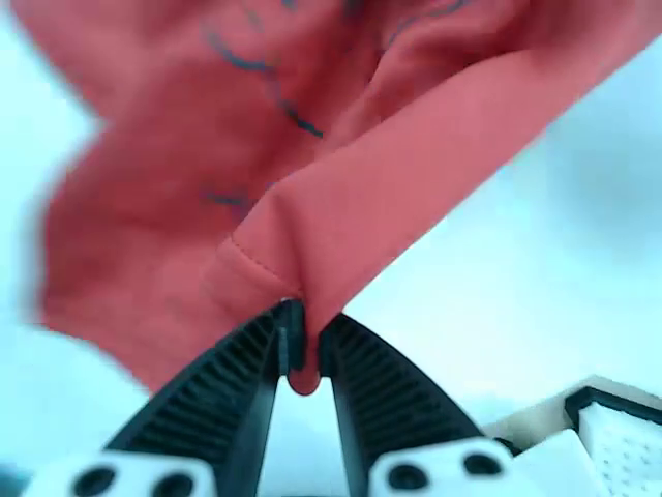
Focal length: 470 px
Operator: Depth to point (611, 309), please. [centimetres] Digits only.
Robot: 22.3
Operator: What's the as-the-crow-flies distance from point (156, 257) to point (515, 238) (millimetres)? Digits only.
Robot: 162
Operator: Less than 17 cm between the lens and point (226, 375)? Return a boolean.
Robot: True
